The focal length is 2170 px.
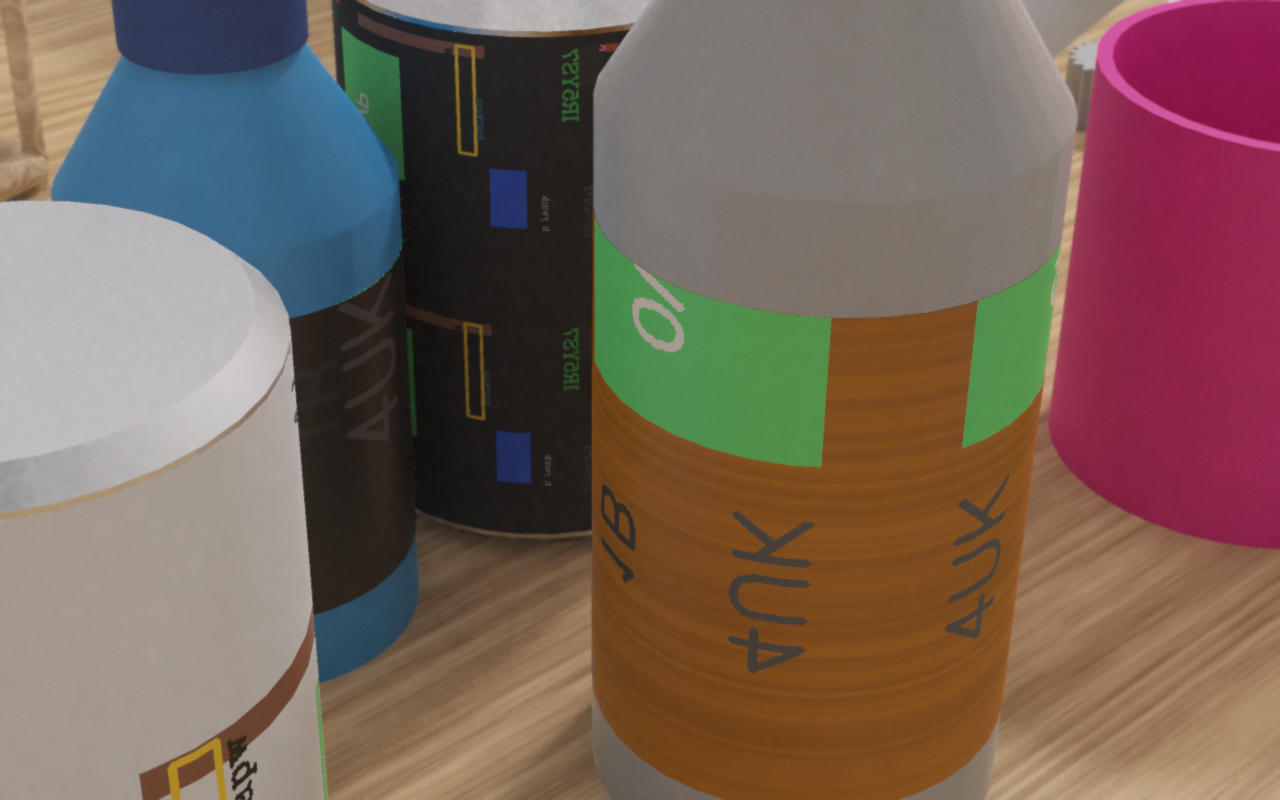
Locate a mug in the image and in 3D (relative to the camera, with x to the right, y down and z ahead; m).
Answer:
(1179, 275), at (0.099, -0.023, 0.398)

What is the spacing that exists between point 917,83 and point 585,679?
0.144m

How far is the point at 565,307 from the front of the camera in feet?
1.264

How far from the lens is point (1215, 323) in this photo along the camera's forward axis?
0.398 meters

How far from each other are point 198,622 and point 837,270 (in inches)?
3.65

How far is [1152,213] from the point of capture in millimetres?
398

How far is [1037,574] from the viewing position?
41.0 centimetres

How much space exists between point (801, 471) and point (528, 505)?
117 mm

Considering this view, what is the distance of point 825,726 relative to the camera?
32.2cm

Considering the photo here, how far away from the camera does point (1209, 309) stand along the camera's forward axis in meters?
0.397

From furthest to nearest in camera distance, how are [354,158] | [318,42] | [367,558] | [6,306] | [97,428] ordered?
1. [318,42]
2. [367,558]
3. [354,158]
4. [6,306]
5. [97,428]

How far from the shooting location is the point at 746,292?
0.942ft

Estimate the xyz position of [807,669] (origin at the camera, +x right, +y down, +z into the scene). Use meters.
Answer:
(0.024, 0.039, 0.317)

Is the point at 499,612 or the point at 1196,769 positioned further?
the point at 499,612

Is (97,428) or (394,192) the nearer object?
(97,428)

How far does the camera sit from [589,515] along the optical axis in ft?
1.344

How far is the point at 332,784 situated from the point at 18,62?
0.797 ft

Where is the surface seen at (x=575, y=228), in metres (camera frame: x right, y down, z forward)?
(-0.011, -0.030, 0.377)
